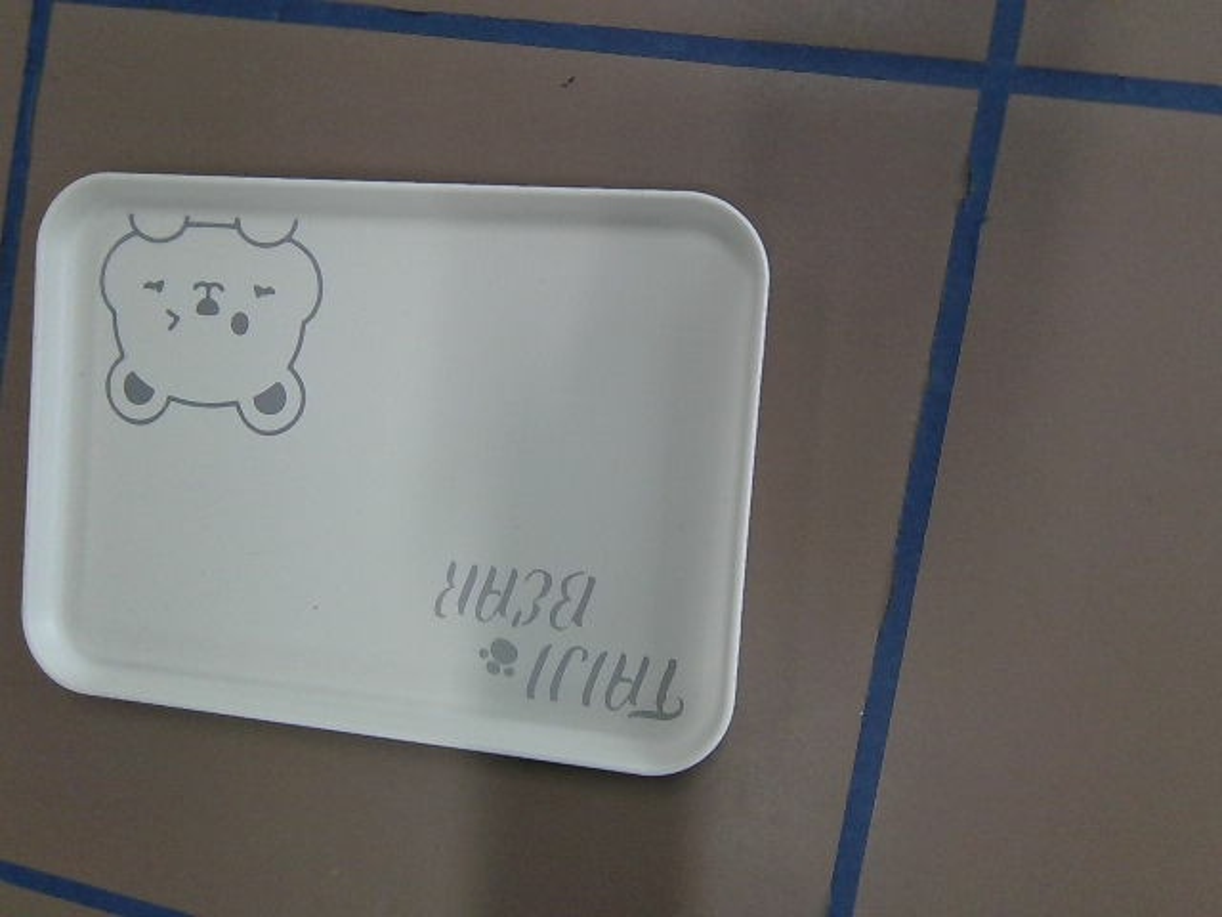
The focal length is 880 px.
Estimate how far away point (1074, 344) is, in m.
0.321
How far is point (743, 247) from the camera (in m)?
0.333
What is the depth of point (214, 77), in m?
0.372
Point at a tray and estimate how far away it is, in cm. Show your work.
Location: (392, 453)
Edges: (31, 457), (748, 485)
Size in pixels = sqrt((748 - 31)**2 + (485 - 457)**2) = 718 px
Physical size ~ 30.7 cm
Depth = focal length * physical size / size in pixels = 880 * 30.7 / 718 = 37.6 cm
